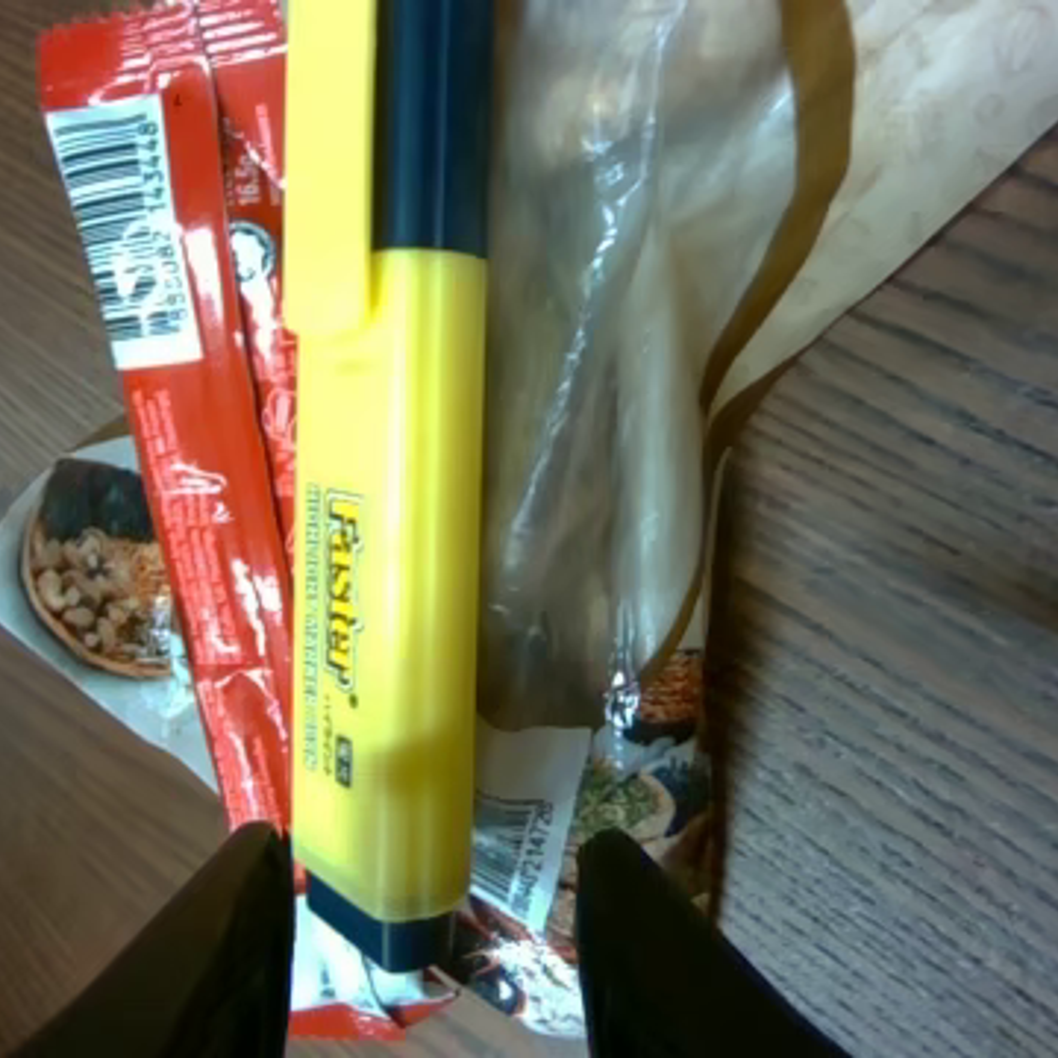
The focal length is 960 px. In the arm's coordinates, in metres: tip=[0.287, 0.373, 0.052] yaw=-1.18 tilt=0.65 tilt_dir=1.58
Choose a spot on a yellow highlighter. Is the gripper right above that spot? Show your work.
Yellow highlighter: pixel (389, 57)
Where the gripper would land: (595, 758)
Gap right in the image ≈ -0.014 m
Gap up in the image ≈ 0.081 m
Image right, in the arm's axes = (cos(yaw), sin(yaw)) = (cos(-1.18), sin(-1.18)) = (0.381, -0.925)
Image up, in the arm's axes = (-sin(yaw), cos(yaw)) = (0.925, 0.381)
Move = gap right × image right + gap up × image up = -0.014 × (0.381, -0.925) + 0.081 × (0.925, 0.381) = (0.070, 0.044) m
Target = tip + move = (0.287, 0.373) + (0.070, 0.044) = (0.357, 0.417) m
Length of the move = √(0.070² + 0.044²) = 0.083 m
Lined up (within 0.02 m)? 0.083 ≥ 0.02, so no
